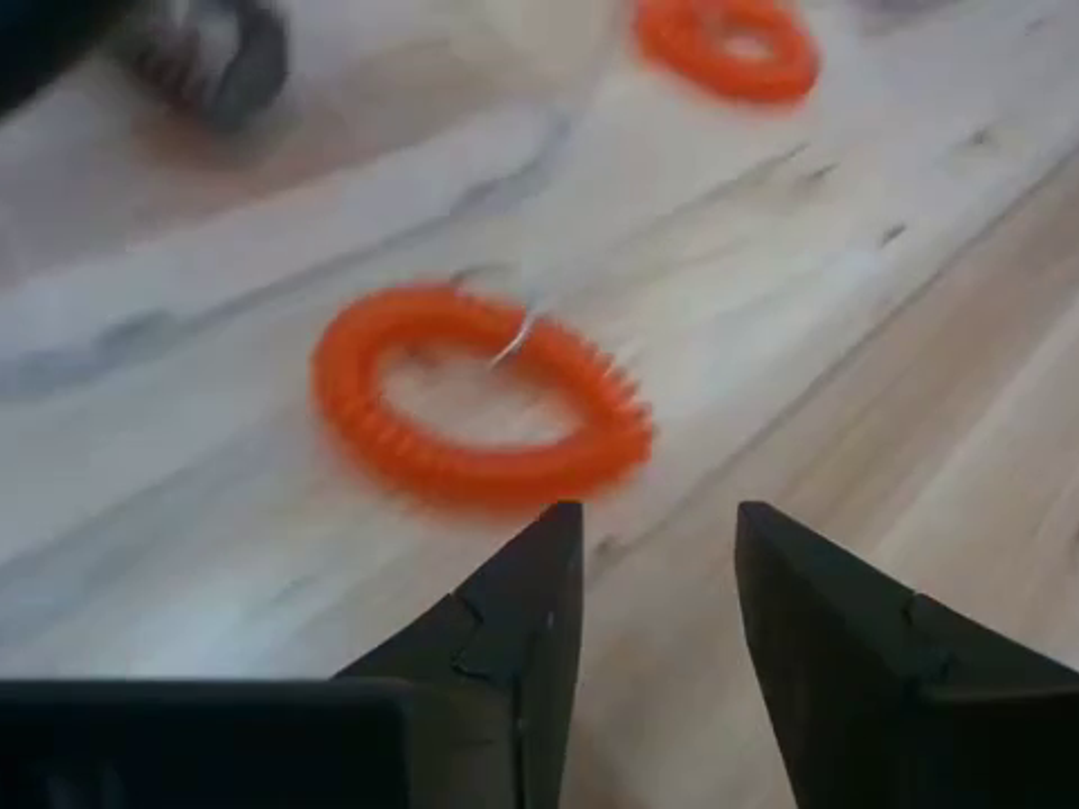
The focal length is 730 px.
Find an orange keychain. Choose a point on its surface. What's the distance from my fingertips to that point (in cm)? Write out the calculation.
Where the fingertips would meet: at (665, 538), depth ~ 11.0 cm
Orange keychain: at (425, 315), depth ~ 13.4 cm
Ahead = object depth - fingertip depth = 13.4 - 11.0 = 2.4 cm
Right of the fingertips ~ -4.2 cm
Down from the fingertips ~ -3.7 cm
Distance = sqrt(ahead**2 + right**2 + down**2) = sqrt(2.4**2 + (-4.2)**2 + (-3.7)**2) = 6.1 cm
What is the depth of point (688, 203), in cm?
18.1
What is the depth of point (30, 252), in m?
0.121
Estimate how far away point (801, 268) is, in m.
0.183
